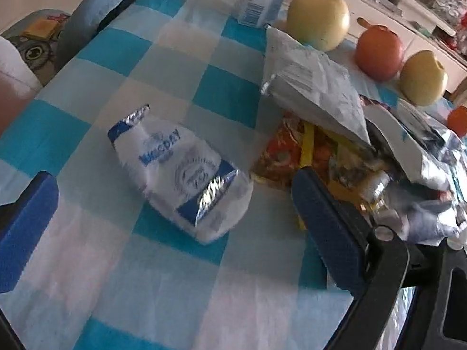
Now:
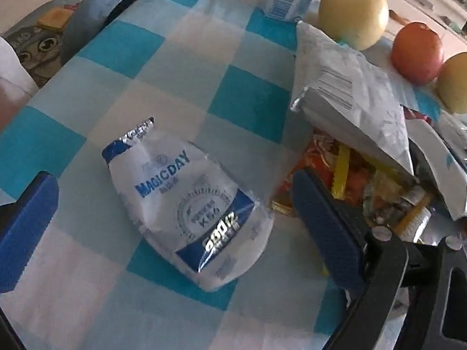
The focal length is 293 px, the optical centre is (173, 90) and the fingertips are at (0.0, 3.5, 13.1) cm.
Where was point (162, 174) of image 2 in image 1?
[159, 147]
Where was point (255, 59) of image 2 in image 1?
[230, 59]
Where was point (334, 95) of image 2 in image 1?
[297, 81]
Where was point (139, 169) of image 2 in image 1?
[140, 144]
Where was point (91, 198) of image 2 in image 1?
[98, 173]
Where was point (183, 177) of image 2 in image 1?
[177, 150]
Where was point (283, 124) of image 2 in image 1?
[256, 113]
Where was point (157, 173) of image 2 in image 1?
[155, 147]
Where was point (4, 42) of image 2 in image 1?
[9, 44]
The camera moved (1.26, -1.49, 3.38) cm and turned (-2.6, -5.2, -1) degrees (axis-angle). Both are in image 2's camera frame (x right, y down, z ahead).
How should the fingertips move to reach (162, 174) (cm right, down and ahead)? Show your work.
In image 1: (159, 147)
Lens distortion: small
Without the rotation = (159, 147) rotated by (2.6, 5.2, 1) degrees = (185, 133)
Shift in y = 133 - 174 = -41 px
Pixels from centre = 133 - 90 = 43 px
Depth = (focal length * move down - pixels from centre * move ahead) / shift = (293 * (-1.49) - 43 * 3.38) / (-41) = (-436.57 - 145.34) / (-41) = -581.91 / (-41) = 14.2 cm
Right of the camera = (x - centre x) * depth / focal length = (162 - 173) * 14.2 / 293 = -0.5 cm
Down from the camera = (y - centre y) * depth / focal length = (174 - 90) * 14.2 / 293 = 4.1 cm
From the fingertips = (right, down, depth) - fingertips = (-0.5, 4.1, 14.2) - (0.0, 3.5, 13.1) = (-0.5, 0.6, 1.1) cm
Between the fingers? maybe
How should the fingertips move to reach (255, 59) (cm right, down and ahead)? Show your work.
In image 1: (230, 59)
Lens distortion: too large to triangulate
Depth by eye ≈ 24.4 cm
Right of the camera ≈ 7.1 cm
Down from the camera ≈ -2.7 cm
From the fingertips = (right, down, depth) - fingertips = (7.1, -2.7, 24.4) - (0.0, 3.5, 13.1) = (7.1, -6.2, 11.3) cm
Between the fingers? no
